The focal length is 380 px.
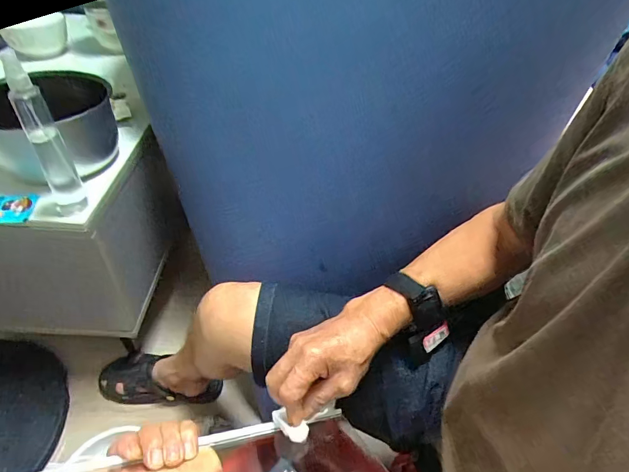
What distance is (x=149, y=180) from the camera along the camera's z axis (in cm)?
62.9

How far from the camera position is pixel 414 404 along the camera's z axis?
0.460 metres

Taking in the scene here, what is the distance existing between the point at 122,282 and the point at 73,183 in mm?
221

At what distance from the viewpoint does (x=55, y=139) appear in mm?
488

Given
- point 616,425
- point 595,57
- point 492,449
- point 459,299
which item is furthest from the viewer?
point 595,57

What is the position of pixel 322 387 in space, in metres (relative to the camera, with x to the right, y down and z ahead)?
(0.007, 0.153, 0.388)

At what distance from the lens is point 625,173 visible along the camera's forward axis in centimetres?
21.9

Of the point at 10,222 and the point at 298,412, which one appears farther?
the point at 10,222

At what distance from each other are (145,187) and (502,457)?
592 mm

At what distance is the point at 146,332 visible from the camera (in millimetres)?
915

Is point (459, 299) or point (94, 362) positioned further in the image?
point (94, 362)

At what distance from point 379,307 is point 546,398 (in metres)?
0.200

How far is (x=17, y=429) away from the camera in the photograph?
752 mm

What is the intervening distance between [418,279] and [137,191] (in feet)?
1.513

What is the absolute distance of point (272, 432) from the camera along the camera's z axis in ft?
1.299

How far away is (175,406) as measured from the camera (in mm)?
816

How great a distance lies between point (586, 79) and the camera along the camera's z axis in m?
0.513

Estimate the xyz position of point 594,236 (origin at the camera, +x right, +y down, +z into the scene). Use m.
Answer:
(0.160, 0.001, 0.225)

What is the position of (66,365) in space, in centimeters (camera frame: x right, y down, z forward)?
(-56.6, 29.6, 86.0)

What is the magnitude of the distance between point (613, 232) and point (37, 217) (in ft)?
2.083

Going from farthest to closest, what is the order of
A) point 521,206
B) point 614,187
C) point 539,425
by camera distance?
point 521,206 > point 539,425 > point 614,187

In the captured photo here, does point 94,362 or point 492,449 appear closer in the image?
point 492,449

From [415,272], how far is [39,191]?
0.555m
